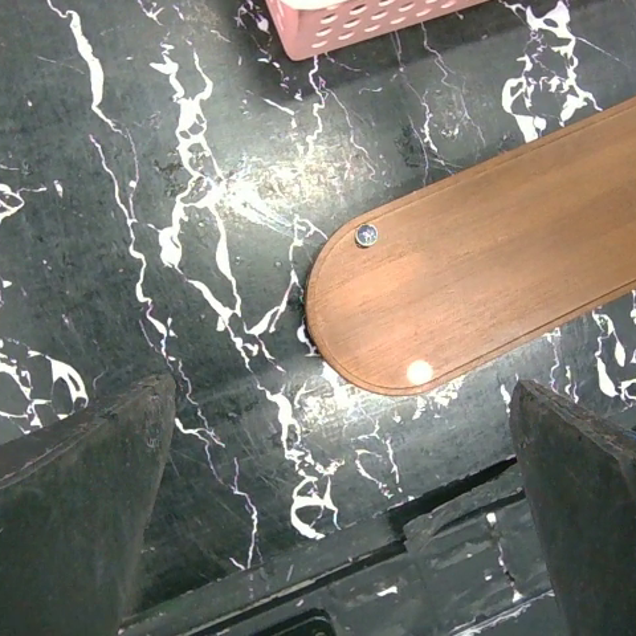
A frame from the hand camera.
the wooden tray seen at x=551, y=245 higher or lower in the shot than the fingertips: higher
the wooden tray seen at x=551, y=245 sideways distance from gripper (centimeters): right: 11.5
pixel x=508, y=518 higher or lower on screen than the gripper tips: lower
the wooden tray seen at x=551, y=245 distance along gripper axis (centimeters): 15.4
